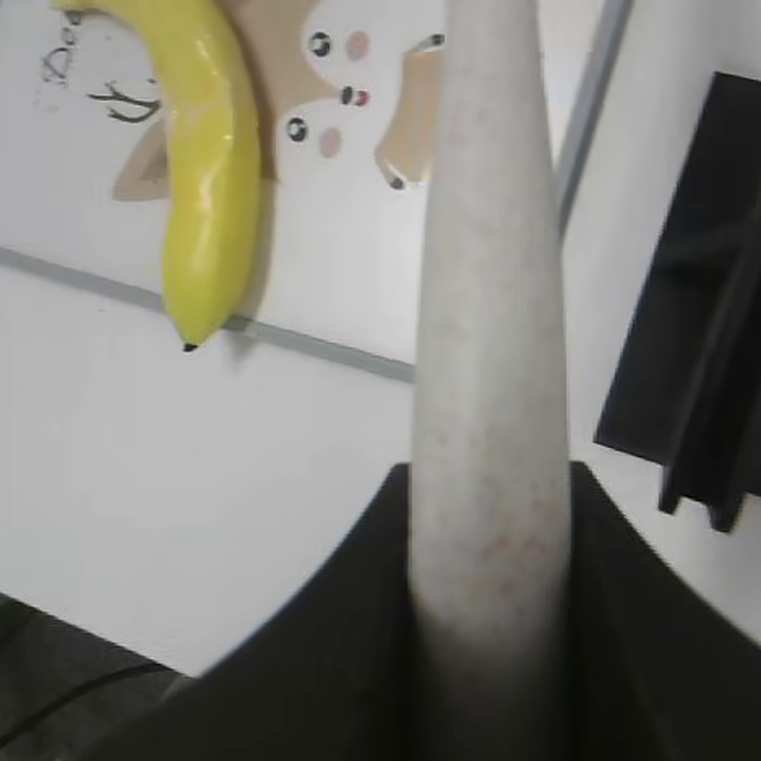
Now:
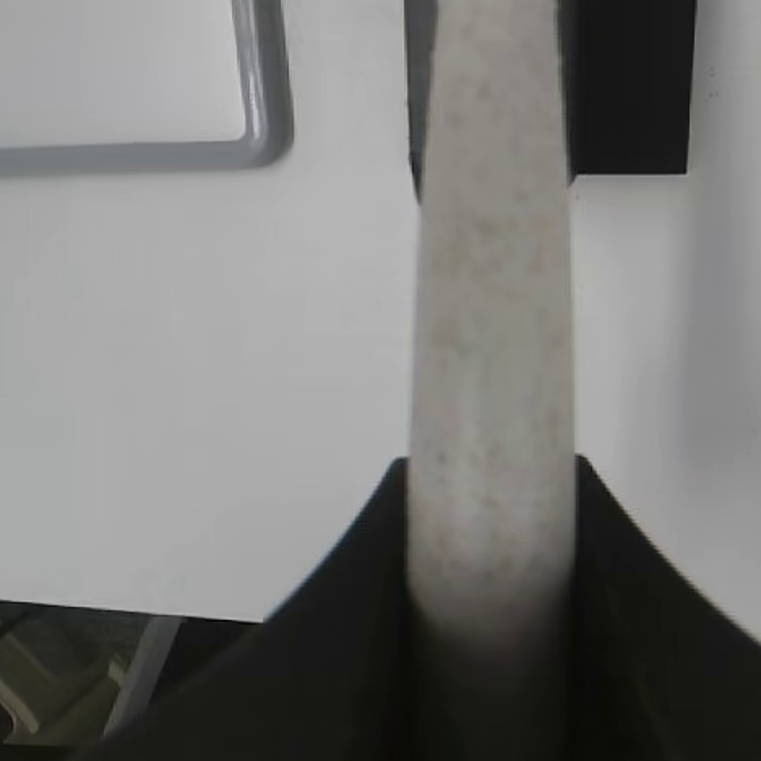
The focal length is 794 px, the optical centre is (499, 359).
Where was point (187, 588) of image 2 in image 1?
hidden
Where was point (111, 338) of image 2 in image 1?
[335, 486]
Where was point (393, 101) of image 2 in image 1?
[595, 392]
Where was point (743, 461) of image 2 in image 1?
out of view
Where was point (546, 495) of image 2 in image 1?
moved
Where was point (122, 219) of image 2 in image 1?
[380, 410]
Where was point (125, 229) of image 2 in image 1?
[380, 417]
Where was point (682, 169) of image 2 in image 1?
out of view
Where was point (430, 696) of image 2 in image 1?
on the gripper
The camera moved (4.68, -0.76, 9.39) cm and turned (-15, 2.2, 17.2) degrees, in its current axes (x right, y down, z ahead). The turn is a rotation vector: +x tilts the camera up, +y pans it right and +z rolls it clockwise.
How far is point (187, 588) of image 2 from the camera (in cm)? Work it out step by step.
Match in image 1: hidden, so can't triangulate
Estimated depth ≈ 28.9 cm
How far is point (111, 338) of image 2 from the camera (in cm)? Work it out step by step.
Match in image 1: (335, 486)
Lens distortion: small
Corrected for the turn = (335, 486) rotated by (15, -2.2, -17.2) degrees = (320, 327)
Parallax in x = 320 − 111 = 209 px
Pixels from centre = 320 − 499 = -179 px
Depth = (focal length × move right − pixels from centre × move ahead) ÷ parallax = (794 × 4.68 − (-179) × 9.39) ÷ 209 = (3715.92 − (-1680.81)) ÷ 209 = 5396.73 ÷ 209 = 25.8 cm
